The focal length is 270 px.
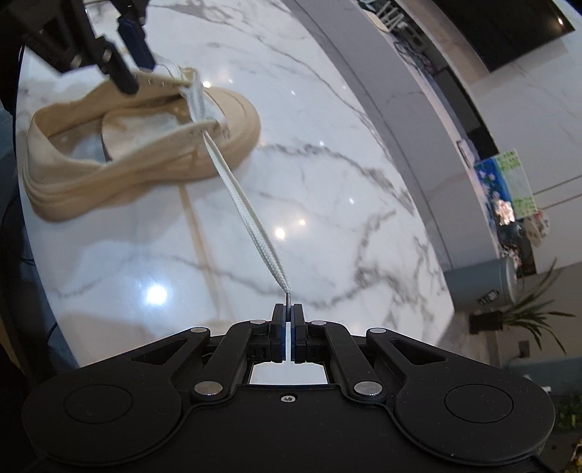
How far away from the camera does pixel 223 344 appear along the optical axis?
83 millimetres

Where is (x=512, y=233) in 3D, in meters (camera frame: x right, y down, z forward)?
(1.264, -0.065, 1.153)

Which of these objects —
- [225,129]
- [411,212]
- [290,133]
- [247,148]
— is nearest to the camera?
[225,129]

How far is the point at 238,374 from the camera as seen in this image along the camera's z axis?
0.219 feet

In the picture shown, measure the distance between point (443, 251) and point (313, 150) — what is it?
133.2 cm

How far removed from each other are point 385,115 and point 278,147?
4.340ft

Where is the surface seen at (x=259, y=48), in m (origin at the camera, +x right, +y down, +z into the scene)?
(-0.048, -0.328, 0.373)

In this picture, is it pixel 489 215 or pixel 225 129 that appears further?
pixel 489 215

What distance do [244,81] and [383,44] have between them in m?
1.345

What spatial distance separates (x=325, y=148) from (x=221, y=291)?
25.9 centimetres

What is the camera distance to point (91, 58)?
10.7cm

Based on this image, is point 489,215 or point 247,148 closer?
point 247,148

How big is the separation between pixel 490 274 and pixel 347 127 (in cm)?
112.4

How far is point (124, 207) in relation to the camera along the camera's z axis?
0.219 meters

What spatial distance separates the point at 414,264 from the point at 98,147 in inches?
19.04

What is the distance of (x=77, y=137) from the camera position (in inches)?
7.34

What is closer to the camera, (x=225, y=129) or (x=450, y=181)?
(x=225, y=129)

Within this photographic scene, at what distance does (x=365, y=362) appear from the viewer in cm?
7.0

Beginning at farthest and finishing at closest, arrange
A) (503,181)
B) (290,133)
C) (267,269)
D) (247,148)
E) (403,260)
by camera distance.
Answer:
(503,181) → (403,260) → (290,133) → (267,269) → (247,148)

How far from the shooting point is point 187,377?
2.66 inches

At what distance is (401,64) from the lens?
1154 millimetres

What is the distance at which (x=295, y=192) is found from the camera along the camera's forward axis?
334 millimetres

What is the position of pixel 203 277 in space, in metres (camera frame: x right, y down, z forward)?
(-0.079, 0.031, 0.248)
